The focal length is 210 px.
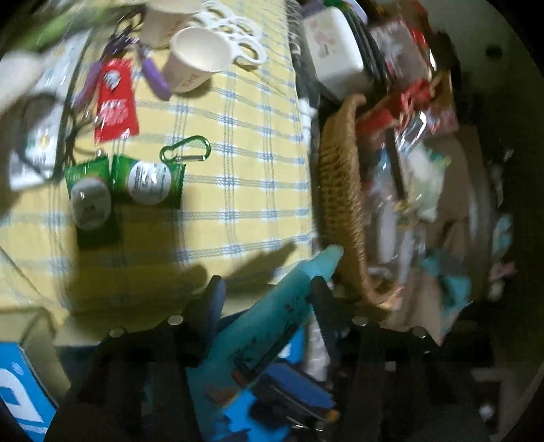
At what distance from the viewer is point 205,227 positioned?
0.524ft

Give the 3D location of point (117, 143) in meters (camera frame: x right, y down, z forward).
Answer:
(-0.104, -0.057, 0.109)

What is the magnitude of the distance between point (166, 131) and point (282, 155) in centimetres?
12.5

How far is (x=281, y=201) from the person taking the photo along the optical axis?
215mm

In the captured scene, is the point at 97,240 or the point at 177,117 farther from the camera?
the point at 177,117

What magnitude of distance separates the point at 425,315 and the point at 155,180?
4.184ft

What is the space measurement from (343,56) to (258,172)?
0.728ft

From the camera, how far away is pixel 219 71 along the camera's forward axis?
4.61 inches

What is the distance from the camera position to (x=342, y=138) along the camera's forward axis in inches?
7.66

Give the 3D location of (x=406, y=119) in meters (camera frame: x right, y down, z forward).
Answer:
(0.209, -0.160, 0.235)

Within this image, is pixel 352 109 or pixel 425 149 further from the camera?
pixel 425 149

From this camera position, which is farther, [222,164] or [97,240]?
[222,164]

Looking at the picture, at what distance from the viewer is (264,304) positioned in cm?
10.3

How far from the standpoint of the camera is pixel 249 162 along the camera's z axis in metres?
0.19

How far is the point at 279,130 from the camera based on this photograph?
0.709 ft

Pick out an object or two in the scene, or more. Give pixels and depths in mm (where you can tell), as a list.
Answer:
- yellow checked bench cloth (237, 135): 181 mm
- white ring holder (235, 30)
- red tag (115, 101): 100 mm
- green carabiner (185, 149): 147 mm

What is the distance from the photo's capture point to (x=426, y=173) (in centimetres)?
82.2

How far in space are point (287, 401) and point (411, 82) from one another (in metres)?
0.42
